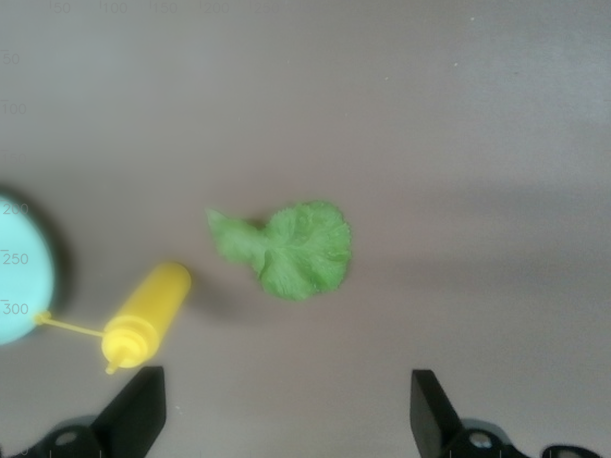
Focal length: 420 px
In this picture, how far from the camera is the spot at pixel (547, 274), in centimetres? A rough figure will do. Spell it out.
forty-nine centimetres

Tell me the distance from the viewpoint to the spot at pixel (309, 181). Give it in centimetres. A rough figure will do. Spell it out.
forty-six centimetres

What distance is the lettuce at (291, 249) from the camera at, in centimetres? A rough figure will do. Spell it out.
forty-seven centimetres

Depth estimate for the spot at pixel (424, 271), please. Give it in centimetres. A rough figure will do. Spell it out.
forty-nine centimetres

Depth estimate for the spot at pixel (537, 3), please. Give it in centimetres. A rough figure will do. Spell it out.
forty-one centimetres

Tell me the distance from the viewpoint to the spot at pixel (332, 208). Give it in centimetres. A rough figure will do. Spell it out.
forty-seven centimetres

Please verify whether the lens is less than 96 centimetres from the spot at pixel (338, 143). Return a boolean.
true

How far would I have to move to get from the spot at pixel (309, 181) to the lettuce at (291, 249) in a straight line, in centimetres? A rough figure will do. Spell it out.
eight centimetres

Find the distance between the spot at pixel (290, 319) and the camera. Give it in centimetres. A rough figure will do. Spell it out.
fifty-one centimetres

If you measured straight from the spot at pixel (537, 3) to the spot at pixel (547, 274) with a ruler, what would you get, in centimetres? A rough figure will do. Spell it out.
thirty centimetres

